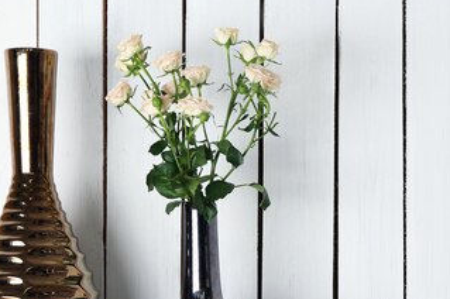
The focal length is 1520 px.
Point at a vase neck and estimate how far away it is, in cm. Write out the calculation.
Pixel: (31, 107)
Opposite edges: (30, 48), (34, 174)
Size in the image = √((34 - 30)² + (174 - 48)²) = 126 px
Physical size ≈ 14.2 cm
Distance = focal length × physical size / size in the image = 1520 × 14.2 / 126 = 171.3 cm
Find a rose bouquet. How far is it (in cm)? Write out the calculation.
Pixel: (196, 119)
Opposite edges: (209, 219), (215, 30)
Size in the image = √((215 - 209)² + (219 - 30)²) = 189 px
Physical size ≈ 21.4 cm
Distance = focal length × physical size / size in the image = 1520 × 21.4 / 189 = 172.1 cm
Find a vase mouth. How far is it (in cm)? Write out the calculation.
Pixel: (31, 50)
Opposite edges: (6, 50), (57, 51)
Size in the image = √((57 - 6)² + (51 - 50)²) = 51 px
Physical size ≈ 5.7 cm
Distance = focal length × physical size / size in the image = 1520 × 5.7 / 51 = 169.9 cm
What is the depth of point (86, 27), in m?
1.816
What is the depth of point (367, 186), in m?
1.821
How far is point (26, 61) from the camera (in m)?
1.709
